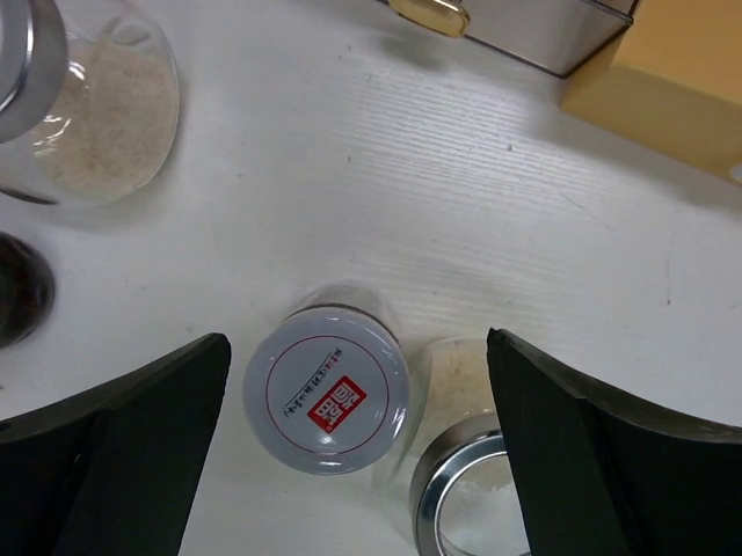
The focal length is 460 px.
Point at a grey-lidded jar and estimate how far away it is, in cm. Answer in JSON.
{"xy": [88, 80], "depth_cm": 17.2}
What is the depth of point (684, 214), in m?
0.252
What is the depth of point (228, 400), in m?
0.259
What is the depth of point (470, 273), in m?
0.254
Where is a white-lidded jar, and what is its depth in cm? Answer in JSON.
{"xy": [326, 390], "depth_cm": 15.1}
